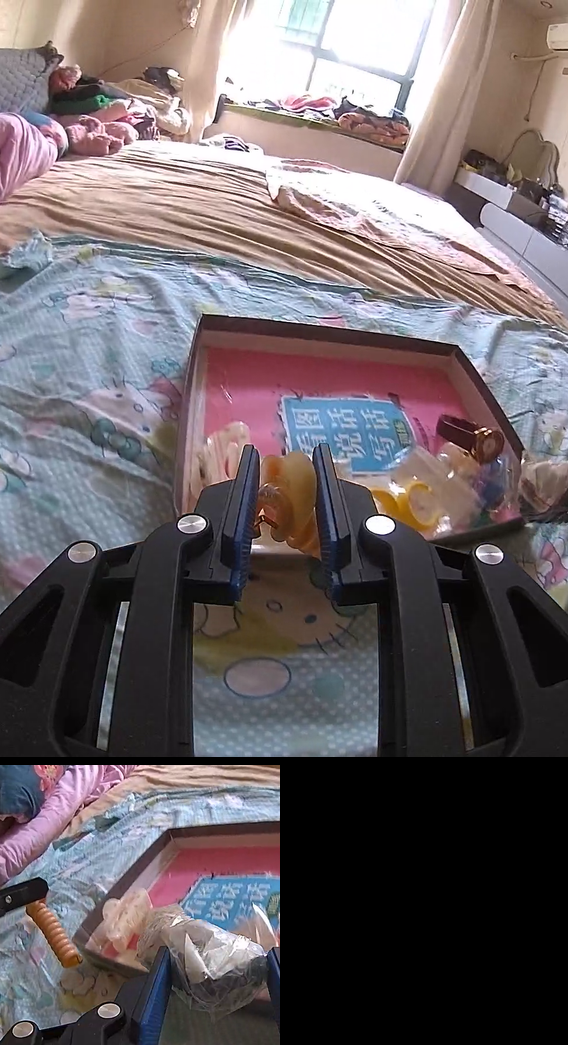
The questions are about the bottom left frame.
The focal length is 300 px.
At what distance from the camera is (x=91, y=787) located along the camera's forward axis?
3.115 ft

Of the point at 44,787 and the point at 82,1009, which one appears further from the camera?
the point at 44,787

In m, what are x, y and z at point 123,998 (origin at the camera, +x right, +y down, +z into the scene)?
(-0.006, 0.030, 0.092)

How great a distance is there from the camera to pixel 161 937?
136 mm

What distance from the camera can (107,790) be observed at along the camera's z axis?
3.328 ft

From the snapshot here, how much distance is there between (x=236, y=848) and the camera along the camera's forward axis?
1.229 feet

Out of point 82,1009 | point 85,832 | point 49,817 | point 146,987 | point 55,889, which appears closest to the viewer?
point 146,987

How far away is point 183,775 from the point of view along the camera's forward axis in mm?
754

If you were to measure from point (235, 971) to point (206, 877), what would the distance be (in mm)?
256

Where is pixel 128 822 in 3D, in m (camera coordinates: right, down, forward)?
(-0.031, -0.187, 0.656)

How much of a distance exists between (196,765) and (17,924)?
65.2cm

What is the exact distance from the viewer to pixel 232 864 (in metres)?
0.351

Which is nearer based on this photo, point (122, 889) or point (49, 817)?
point (122, 889)

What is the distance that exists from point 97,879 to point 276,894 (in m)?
0.298

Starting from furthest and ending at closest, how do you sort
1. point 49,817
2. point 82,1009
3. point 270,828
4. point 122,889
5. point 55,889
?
point 49,817, point 55,889, point 122,889, point 270,828, point 82,1009

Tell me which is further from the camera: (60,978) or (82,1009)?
(60,978)

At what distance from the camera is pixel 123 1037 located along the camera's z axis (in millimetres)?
77

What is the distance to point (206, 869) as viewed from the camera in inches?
14.64

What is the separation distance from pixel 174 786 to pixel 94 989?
585 mm

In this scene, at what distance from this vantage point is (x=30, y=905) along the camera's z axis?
24.1cm

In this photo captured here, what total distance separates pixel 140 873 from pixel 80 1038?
0.338m

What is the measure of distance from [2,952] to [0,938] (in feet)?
0.163

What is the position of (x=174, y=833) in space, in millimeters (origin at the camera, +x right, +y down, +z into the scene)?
(50, -107, 429)
